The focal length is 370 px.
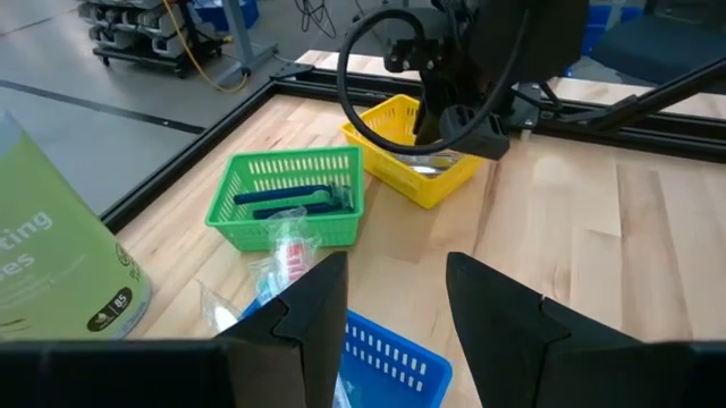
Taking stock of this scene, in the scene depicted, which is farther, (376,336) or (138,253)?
(138,253)

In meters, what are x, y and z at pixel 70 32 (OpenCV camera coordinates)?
(-2.982, -1.769, 3.671)

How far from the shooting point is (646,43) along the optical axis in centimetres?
148.4

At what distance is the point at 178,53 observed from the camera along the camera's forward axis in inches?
106.17

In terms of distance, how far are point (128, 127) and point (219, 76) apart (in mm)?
743

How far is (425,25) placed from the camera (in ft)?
0.94

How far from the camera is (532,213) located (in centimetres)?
40.5

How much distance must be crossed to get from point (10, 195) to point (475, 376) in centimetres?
28.8

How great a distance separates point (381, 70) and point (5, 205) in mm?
559

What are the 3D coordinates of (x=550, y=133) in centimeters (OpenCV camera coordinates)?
(25.3, -10.2, 50.1)

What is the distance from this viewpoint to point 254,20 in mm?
3519

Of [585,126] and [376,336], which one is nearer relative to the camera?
[376,336]

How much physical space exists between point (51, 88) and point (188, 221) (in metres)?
3.38

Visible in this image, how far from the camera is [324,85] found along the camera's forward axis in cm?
61.7

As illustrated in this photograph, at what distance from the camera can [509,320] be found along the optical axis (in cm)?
6.8

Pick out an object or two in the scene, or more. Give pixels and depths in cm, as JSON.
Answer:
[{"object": "blue basket", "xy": [390, 363], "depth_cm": 27.6}, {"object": "green basket", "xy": [245, 180], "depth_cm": 43.1}]

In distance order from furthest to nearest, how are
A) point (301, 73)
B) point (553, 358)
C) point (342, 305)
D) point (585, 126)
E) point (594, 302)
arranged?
1. point (301, 73)
2. point (585, 126)
3. point (594, 302)
4. point (342, 305)
5. point (553, 358)

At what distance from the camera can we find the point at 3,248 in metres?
0.23
